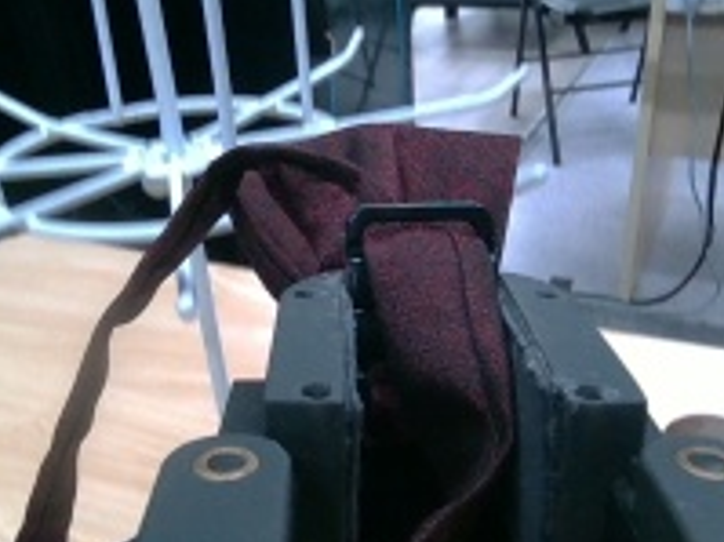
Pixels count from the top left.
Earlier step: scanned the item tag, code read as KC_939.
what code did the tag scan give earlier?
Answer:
KC_939
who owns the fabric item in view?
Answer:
can't tell from the photo
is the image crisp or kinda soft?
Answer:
soft, low-res and a bit blurry
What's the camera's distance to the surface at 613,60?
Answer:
approximately 2905 millimetres
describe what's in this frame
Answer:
A dark gripper is around a dark red fabric item with a long strap, with a white wire rack on a wood-look surface behind it and chair legs in the background.
